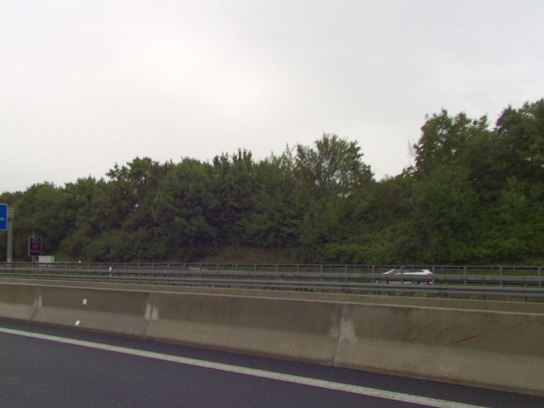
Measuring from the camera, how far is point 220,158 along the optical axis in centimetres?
6258

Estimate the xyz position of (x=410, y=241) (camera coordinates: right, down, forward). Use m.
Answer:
(10.80, 2.98, 44.85)

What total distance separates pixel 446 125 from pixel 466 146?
13.2 feet

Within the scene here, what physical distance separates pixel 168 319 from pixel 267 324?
6.17ft

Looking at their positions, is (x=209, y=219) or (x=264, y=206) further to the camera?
(x=209, y=219)

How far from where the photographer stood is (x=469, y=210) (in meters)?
42.9

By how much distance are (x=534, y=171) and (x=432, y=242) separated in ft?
39.4

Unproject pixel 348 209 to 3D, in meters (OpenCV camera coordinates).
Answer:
(6.73, 0.51, 50.39)

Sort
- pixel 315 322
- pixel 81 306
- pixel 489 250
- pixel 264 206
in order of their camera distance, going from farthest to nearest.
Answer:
1. pixel 264 206
2. pixel 489 250
3. pixel 81 306
4. pixel 315 322

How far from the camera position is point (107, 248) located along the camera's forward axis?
6290cm

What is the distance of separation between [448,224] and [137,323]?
37077mm

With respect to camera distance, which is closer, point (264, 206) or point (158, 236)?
point (264, 206)

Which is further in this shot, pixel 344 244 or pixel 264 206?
pixel 264 206

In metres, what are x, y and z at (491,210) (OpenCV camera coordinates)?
(16.10, 0.56, 43.18)

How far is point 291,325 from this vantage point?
7543mm

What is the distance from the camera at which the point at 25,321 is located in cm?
1071

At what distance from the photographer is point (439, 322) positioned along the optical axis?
655 centimetres

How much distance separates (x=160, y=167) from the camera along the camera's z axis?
67.9m

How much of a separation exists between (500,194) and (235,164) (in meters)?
27.2

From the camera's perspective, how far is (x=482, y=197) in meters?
44.6

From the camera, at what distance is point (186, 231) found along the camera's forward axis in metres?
53.5

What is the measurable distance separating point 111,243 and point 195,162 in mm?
14108

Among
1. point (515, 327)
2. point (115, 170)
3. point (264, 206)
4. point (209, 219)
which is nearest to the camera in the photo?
point (515, 327)
